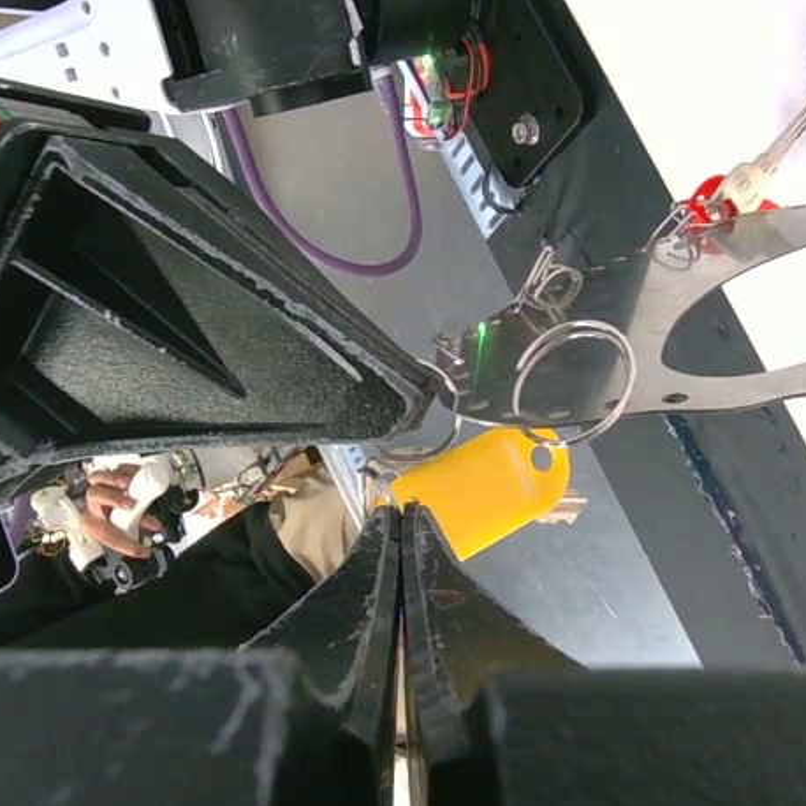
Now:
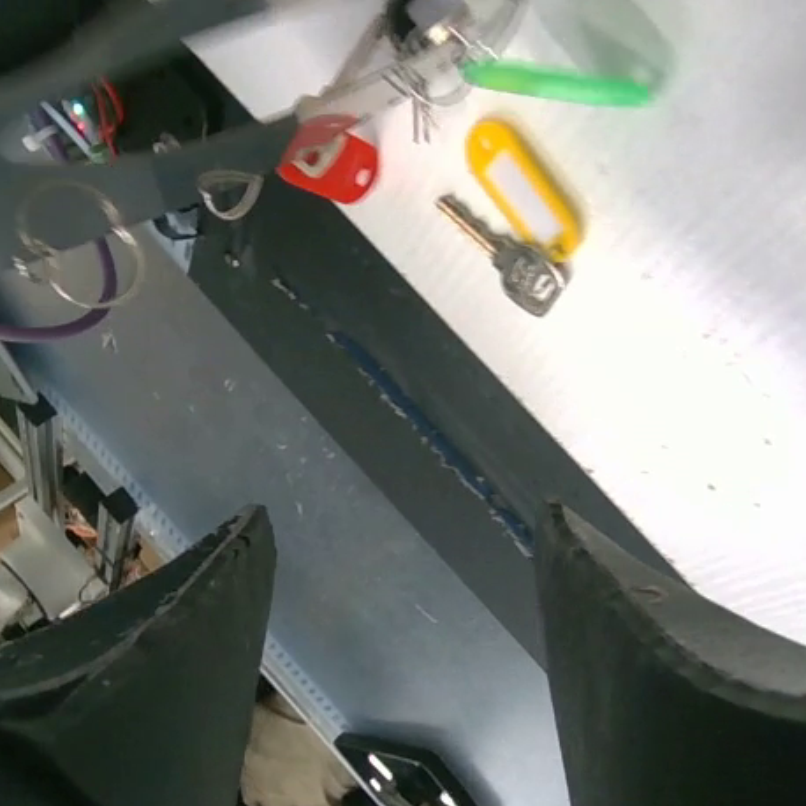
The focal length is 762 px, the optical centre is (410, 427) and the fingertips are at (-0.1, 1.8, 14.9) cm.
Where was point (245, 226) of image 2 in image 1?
[572, 215]
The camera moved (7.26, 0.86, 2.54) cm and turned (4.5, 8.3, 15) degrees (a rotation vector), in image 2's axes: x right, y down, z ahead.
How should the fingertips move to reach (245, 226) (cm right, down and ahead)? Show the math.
In image 1: (572, 215)
Lens distortion: small
With the camera's turn undone = (572, 215) rotated by (-4.5, -8.3, -15) degrees = (408, 261)
Parallax in x = 408 - 245 = 163 px
Pixels from centre = 408 - 410 = -2 px
Depth = (focal length * move right - pixels from centre * move ahead) / parallax = (762 * 7.26 - (-2) * 2.54) / 163 = (5532.12 - (-5.08)) / 163 = 5537.2 / 163 = 34.0 cm
Right of the camera = (x - centre x) * depth / focal length = (245 - 410) * 34.0 / 762 = -7.4 cm
Down from the camera = (y - centre y) * depth / focal length = (226 - 427) * 34.0 / 762 = -9.0 cm
Offset = (right, down, depth) - fingertips = (-7.4, -9.0, 34.0) - (-0.1, 1.8, 14.9) = (-7.3, -10.8, 19.1) cm
If I closed now, would that point be between the fingertips? no
